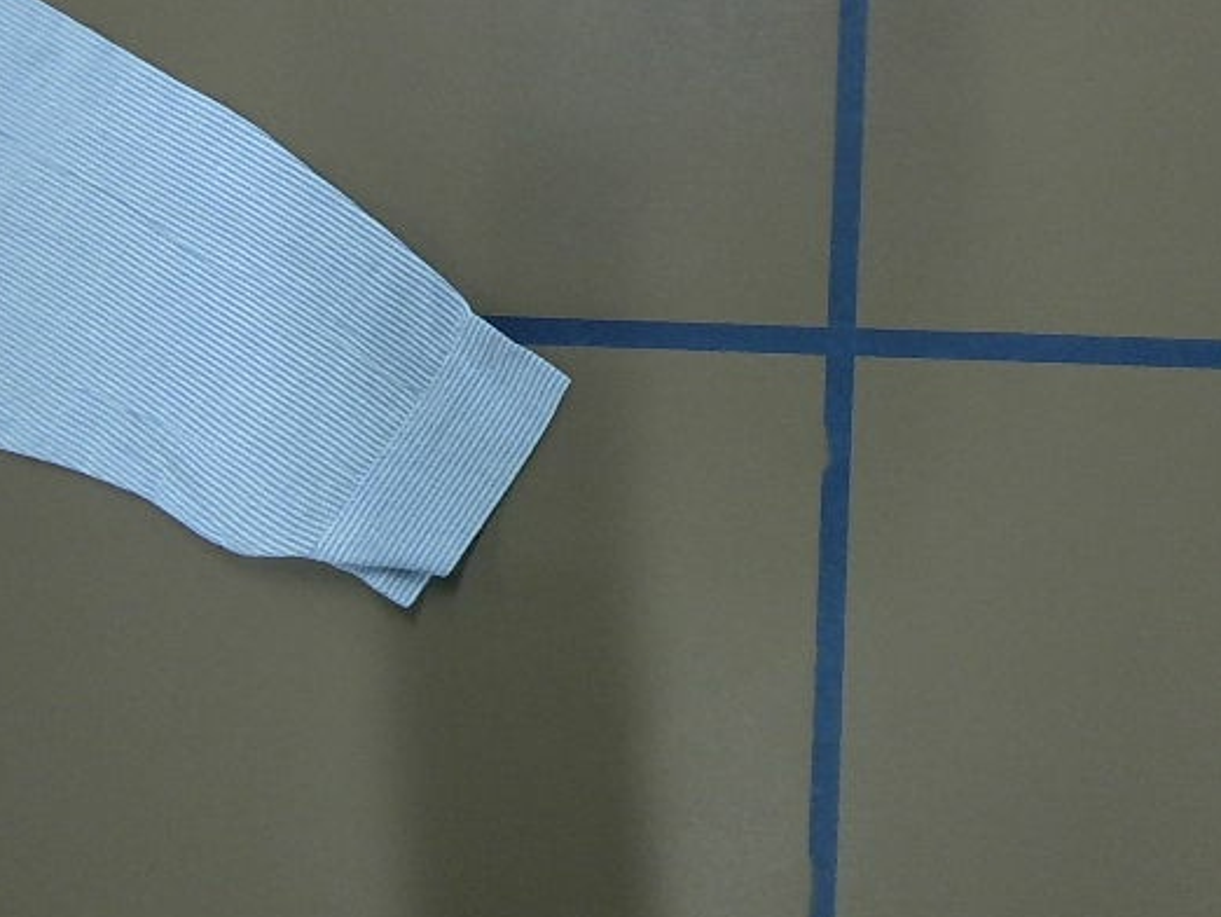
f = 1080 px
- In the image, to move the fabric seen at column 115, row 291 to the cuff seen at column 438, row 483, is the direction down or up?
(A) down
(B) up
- (A) down
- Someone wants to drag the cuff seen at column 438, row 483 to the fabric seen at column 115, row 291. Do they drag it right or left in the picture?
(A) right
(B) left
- (B) left
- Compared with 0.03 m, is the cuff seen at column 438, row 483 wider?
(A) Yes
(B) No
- (A) Yes
